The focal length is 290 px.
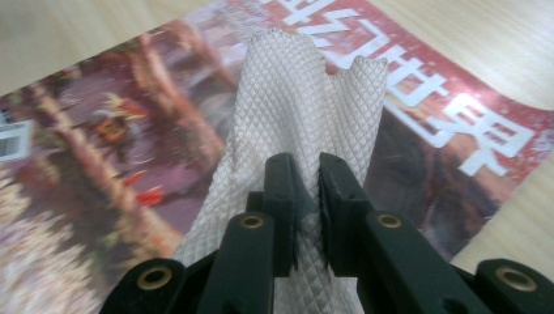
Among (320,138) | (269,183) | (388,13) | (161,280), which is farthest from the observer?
(388,13)

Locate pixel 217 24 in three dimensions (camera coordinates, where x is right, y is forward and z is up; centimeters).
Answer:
(-3.4, 16.5, 7.7)

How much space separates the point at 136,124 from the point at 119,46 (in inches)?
2.17

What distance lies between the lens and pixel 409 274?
0.168 ft

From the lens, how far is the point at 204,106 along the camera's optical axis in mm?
138

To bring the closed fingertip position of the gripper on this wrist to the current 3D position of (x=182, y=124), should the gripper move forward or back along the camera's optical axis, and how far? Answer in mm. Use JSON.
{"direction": "forward", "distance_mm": 20}

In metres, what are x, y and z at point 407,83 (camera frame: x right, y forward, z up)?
(0.068, 0.148, 0.039)

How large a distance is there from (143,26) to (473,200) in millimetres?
199

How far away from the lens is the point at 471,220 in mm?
115

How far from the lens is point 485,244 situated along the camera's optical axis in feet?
0.393

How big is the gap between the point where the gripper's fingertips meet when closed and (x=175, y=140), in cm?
5.9

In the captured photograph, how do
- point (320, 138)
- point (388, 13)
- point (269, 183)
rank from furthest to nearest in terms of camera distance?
point (388, 13), point (320, 138), point (269, 183)

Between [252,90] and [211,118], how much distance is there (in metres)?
0.034

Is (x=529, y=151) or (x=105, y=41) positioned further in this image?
(x=105, y=41)

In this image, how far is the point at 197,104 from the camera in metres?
0.139

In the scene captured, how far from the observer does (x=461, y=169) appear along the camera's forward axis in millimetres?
126

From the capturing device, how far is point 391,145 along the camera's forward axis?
131mm

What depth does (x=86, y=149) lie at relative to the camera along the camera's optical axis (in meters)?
0.125

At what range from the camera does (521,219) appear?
0.125 meters

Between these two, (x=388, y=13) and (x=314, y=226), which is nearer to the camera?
(x=314, y=226)

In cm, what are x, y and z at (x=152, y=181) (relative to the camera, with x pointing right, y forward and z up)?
(-5.2, 12.0, -1.0)

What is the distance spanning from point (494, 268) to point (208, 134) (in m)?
0.111

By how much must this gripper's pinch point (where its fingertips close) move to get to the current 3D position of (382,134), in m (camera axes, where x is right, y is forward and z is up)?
(0.041, 0.021, 0.017)

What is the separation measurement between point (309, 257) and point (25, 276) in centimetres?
10.2

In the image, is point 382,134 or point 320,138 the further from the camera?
point 382,134

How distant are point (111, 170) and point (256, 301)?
0.102 metres

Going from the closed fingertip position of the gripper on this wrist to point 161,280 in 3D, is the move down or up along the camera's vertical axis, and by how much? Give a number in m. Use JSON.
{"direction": "down", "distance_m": 0.017}
